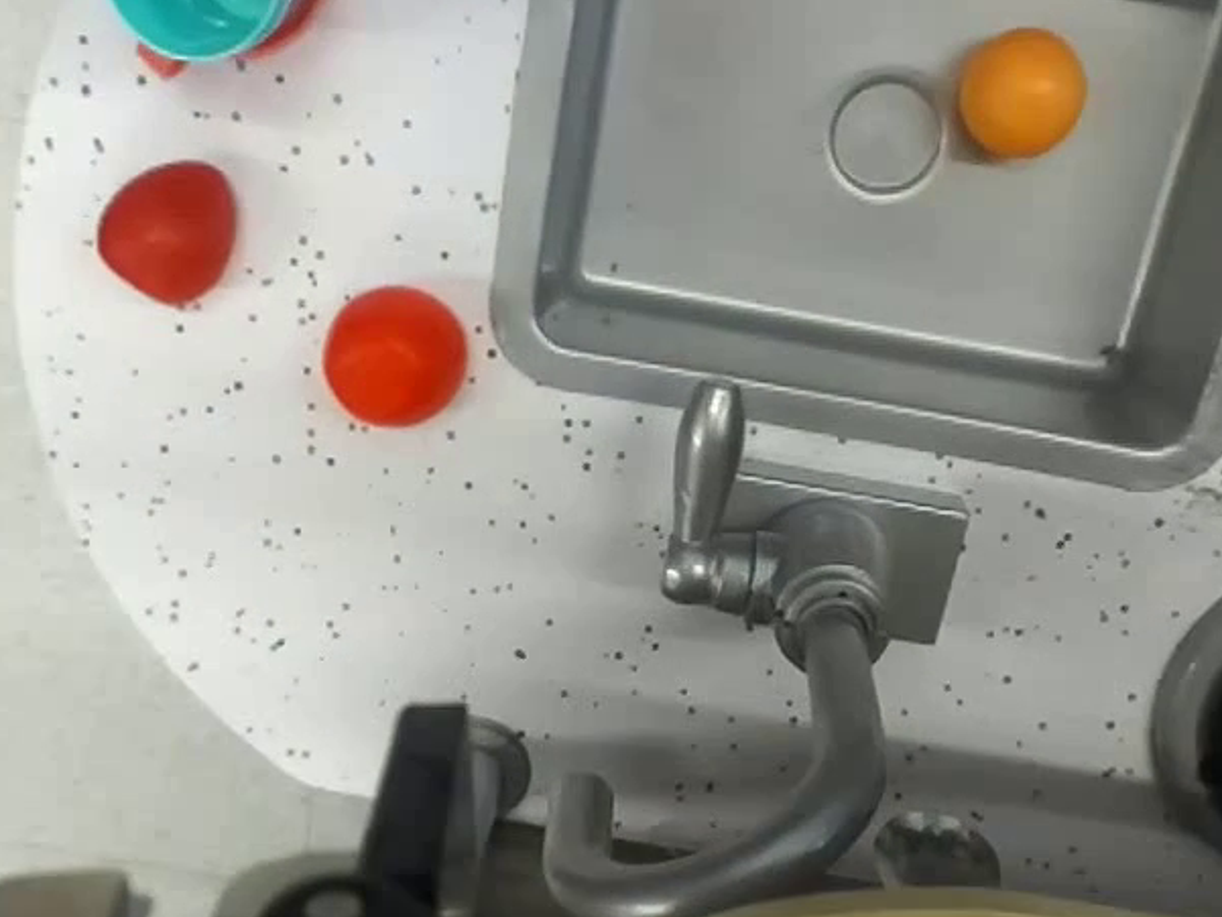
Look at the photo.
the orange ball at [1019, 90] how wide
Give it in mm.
The orange ball at [1019, 90]: about 41 millimeters.
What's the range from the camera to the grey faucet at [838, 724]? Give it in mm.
Approximately 404 millimeters.
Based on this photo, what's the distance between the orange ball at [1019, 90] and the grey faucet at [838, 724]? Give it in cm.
Roughly 23.2 centimeters in a straight line.
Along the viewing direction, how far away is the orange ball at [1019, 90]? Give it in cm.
Roughly 49.3 centimeters from the viewpoint.
